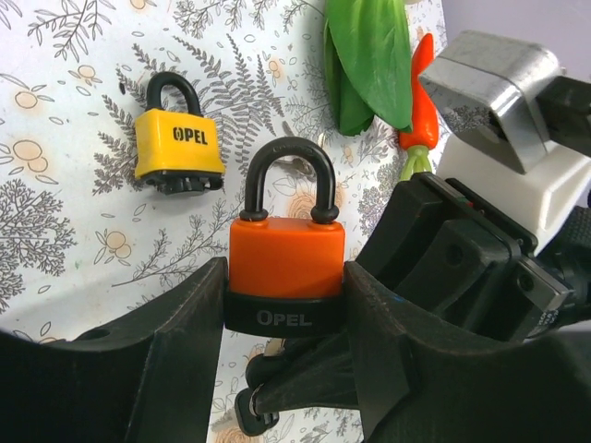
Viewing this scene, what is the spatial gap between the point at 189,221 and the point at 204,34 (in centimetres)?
12.5

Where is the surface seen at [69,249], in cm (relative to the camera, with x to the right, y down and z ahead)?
(-11.1, 1.3, 18.3)

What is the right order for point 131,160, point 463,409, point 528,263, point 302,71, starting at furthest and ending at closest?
point 302,71 → point 131,160 → point 528,263 → point 463,409

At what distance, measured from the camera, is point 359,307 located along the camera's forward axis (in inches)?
4.49

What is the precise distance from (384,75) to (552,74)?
19.9cm

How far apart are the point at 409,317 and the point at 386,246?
76mm

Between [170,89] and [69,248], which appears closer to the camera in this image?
[69,248]

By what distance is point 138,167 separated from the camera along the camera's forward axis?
0.643ft

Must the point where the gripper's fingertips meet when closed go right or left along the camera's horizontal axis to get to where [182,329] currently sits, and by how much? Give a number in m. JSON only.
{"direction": "left", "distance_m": 0.025}

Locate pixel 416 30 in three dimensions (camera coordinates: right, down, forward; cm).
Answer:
(16.1, -24.4, 45.1)

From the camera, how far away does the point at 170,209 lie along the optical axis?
0.727 ft

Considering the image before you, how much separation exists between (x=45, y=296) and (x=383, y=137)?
339mm

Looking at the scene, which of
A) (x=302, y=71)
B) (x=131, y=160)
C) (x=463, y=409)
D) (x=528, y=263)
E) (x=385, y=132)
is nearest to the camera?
(x=463, y=409)

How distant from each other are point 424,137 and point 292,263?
0.32 m

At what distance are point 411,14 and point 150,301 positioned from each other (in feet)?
1.59

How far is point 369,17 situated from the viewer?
28.7 cm

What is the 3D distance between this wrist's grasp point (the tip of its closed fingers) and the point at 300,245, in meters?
0.03

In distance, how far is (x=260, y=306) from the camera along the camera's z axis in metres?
0.13

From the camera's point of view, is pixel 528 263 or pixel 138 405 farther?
pixel 528 263

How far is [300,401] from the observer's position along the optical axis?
0.17 meters

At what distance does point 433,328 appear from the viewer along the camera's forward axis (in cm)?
8.0

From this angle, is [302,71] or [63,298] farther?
[302,71]

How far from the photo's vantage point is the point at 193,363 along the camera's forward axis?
99 millimetres

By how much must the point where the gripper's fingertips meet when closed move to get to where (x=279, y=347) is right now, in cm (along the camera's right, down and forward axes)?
(-0.3, 4.0, 2.1)

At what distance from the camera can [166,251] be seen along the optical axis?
219 millimetres

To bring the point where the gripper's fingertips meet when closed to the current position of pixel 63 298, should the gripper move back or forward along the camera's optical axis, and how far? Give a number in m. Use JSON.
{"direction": "forward", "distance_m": 0.031}

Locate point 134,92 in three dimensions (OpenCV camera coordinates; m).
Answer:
(-0.089, -0.076, 0.207)
